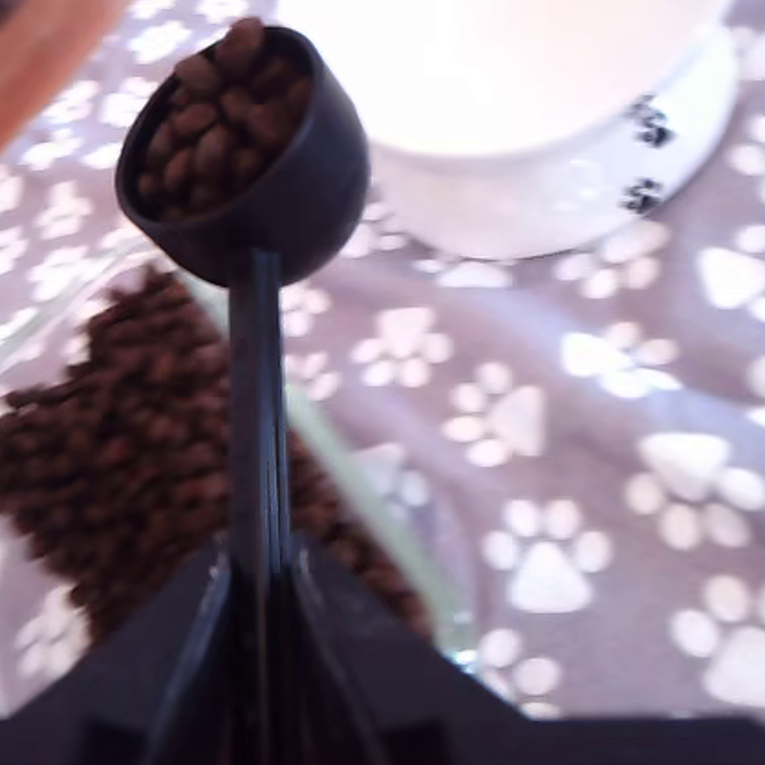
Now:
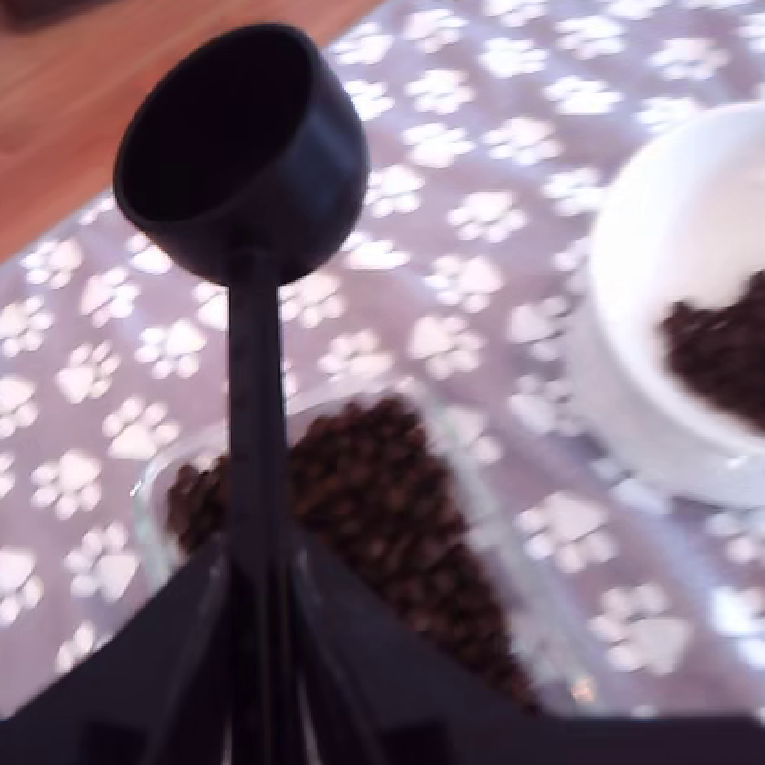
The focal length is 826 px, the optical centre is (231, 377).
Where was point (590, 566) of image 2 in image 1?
[432, 372]
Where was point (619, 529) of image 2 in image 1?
[453, 318]
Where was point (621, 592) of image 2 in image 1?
[467, 385]
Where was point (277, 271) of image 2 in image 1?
moved
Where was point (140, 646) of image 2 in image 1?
on the gripper
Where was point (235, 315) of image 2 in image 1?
moved
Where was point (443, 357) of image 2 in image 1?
hidden
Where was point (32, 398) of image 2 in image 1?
out of view
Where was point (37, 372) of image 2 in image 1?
out of view
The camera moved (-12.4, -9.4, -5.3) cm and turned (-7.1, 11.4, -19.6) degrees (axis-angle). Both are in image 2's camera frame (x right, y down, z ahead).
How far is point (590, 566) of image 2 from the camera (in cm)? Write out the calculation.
Same point in image 1: (432, 372)
Lens distortion: small
With the camera's turn undone = (432, 372) rotated by (7.1, -11.4, 19.6) degrees = (275, 311)
Disparity in x = 275 - 590 = -315 px
Pixels from centre = 275 - 231 = 44 px
Depth = (focal length * move right - pixels from centre * move ahead) / disparity = (826 * (-12.4) - 44 * (-5.3)) / (-315) = (-10242.4 - (-233.2)) / (-315) = -10009.2 / (-315) = 31.8 cm
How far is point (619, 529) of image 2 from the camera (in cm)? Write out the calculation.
Same point in image 1: (453, 318)
Lens distortion: small
With the camera's turn undone = (453, 318) rotated by (7.1, -11.4, 19.6) degrees = (312, 268)
Disparity in x = 312 - 619 = -307 px
Pixels from centre = 312 - 231 = 81 px
Depth = (focal length * move right - pixels from centre * move ahead) / disparity = (826 * (-12.4) - 81 * (-5.3)) / (-307) = (-10242.4 - (-429.3)) / (-307) = -9813.1 / (-307) = 32.0 cm
